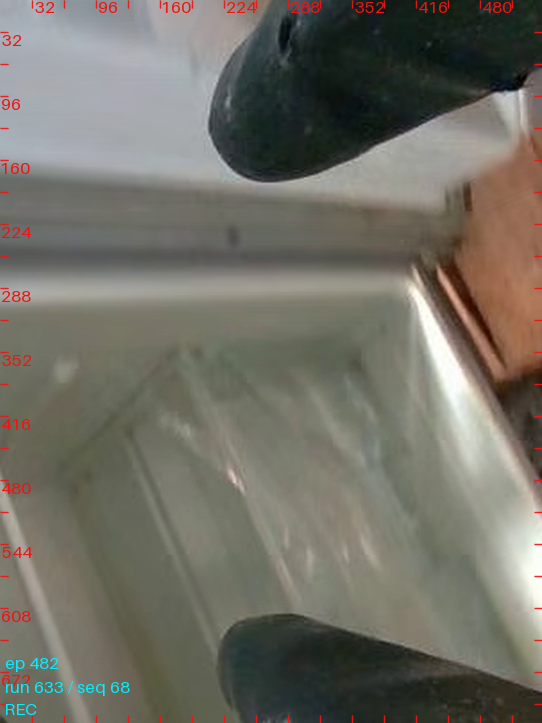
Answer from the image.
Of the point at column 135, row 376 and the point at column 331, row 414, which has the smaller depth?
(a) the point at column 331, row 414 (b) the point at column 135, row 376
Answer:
(b) the point at column 135, row 376
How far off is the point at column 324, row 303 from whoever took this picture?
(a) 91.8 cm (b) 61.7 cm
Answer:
(b) 61.7 cm
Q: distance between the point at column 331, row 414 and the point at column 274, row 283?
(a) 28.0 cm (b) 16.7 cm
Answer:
(b) 16.7 cm
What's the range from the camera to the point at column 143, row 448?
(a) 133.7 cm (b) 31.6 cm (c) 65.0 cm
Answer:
(c) 65.0 cm
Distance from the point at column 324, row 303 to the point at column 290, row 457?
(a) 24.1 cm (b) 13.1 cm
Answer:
(b) 13.1 cm
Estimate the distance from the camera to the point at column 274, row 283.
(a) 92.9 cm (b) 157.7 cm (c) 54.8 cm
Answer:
(c) 54.8 cm
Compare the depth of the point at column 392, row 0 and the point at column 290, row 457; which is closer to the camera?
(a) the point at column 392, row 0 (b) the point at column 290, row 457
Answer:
(a) the point at column 392, row 0
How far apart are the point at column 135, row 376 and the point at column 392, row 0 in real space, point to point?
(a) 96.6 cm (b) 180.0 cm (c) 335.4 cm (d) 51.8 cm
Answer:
(d) 51.8 cm
